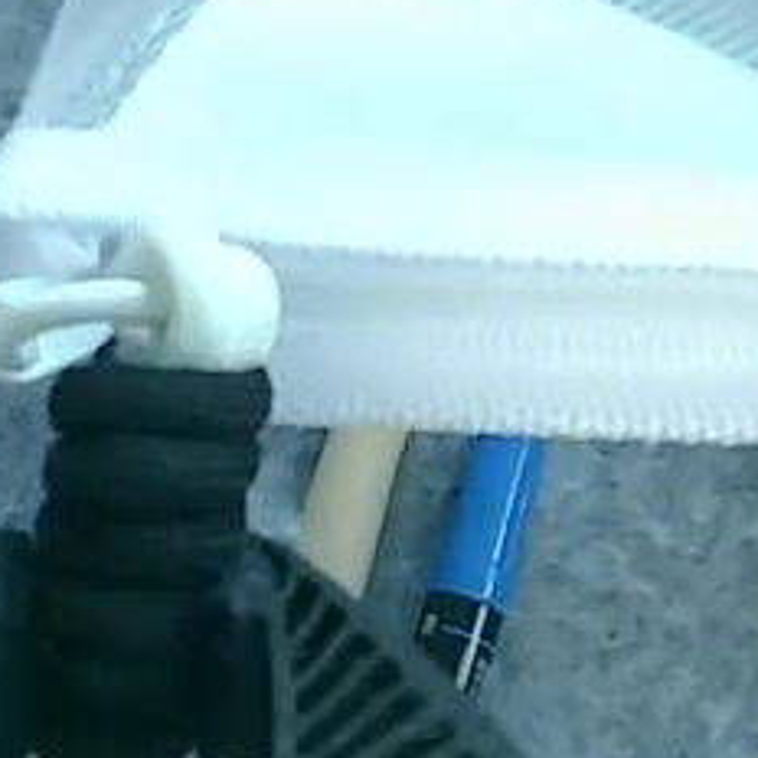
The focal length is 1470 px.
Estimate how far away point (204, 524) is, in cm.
12.0
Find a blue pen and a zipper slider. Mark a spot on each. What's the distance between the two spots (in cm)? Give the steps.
Blue pen: at (478, 550), depth ~ 18.6 cm
Zipper slider: at (99, 305), depth ~ 12.6 cm
Gap across the image ~ 5.4 cm
Depth gap = 18.6 - 12.6 = 6.0 cm
Distance = sqrt(gap across the image**2 + depth gap**2) = sqrt(5.4**2 + 6.0**2) = 8.1 cm
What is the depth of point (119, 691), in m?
0.118
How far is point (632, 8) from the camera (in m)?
0.215
